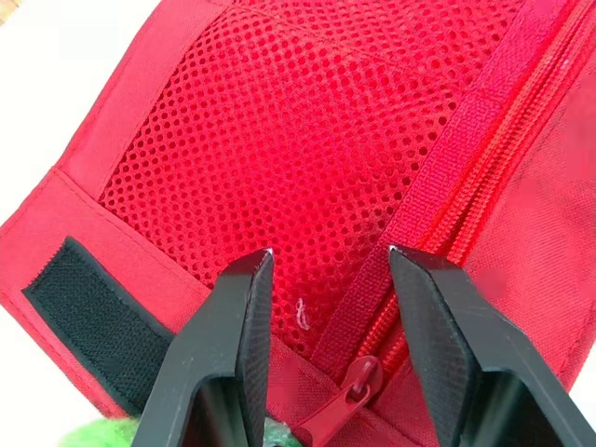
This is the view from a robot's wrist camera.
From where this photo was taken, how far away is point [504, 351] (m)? About 0.060 m
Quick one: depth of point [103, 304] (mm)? About 131 mm
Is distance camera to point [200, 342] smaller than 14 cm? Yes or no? Yes
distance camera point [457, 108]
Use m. About 0.106 m
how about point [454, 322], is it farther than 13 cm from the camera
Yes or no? No
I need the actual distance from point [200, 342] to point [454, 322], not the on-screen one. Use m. About 0.045 m
